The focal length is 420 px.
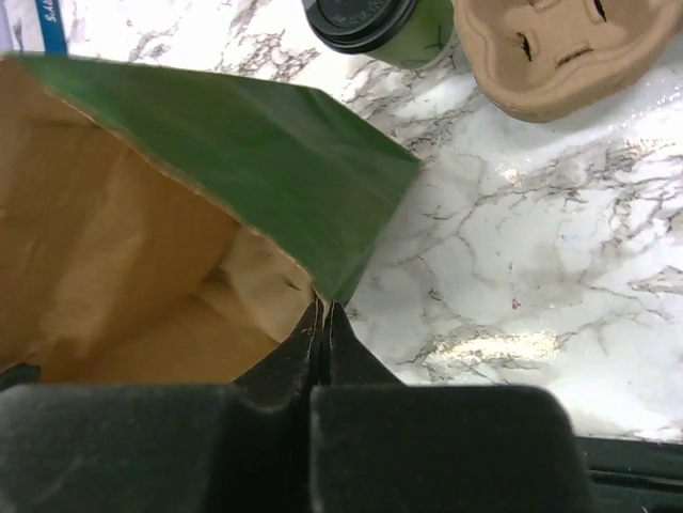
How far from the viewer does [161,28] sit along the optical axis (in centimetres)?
54.4

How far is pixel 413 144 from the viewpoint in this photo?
0.375 metres

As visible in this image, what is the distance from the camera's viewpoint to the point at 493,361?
0.356 meters

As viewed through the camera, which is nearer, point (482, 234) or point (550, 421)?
point (550, 421)

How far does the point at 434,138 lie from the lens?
0.364m

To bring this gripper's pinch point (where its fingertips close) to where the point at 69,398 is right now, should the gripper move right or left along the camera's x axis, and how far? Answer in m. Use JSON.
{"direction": "left", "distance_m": 0.017}

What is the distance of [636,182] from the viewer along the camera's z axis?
28.9cm

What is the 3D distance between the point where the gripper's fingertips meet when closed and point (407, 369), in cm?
27.5

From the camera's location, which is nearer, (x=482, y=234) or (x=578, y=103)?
(x=578, y=103)

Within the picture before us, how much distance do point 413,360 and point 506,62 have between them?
0.261 m

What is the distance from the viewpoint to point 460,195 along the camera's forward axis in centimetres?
35.7

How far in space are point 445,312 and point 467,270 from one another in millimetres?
43

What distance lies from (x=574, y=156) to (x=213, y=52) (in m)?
0.414

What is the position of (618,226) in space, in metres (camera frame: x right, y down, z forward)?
(0.197, -0.023, 0.298)

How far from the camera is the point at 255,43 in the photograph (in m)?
0.460

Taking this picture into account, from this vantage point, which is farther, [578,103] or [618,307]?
[618,307]

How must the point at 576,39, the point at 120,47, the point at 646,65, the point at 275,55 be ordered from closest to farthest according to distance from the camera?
the point at 646,65 < the point at 576,39 < the point at 275,55 < the point at 120,47

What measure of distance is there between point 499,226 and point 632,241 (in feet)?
0.301

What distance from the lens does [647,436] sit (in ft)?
0.987

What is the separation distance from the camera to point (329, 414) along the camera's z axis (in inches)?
1.30

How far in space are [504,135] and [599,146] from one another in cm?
6.8

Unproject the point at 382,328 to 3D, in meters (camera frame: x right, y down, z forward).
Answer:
(0.037, 0.069, 0.412)

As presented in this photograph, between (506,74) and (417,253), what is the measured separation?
0.558 feet

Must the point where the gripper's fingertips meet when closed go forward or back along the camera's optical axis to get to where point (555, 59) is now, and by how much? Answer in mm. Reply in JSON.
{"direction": "forward", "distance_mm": 119}

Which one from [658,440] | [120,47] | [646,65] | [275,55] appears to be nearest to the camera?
[646,65]

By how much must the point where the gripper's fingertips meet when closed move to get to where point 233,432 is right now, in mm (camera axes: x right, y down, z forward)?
(-5, -3, -109)

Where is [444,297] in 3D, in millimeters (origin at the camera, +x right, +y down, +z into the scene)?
(89, 35, 374)
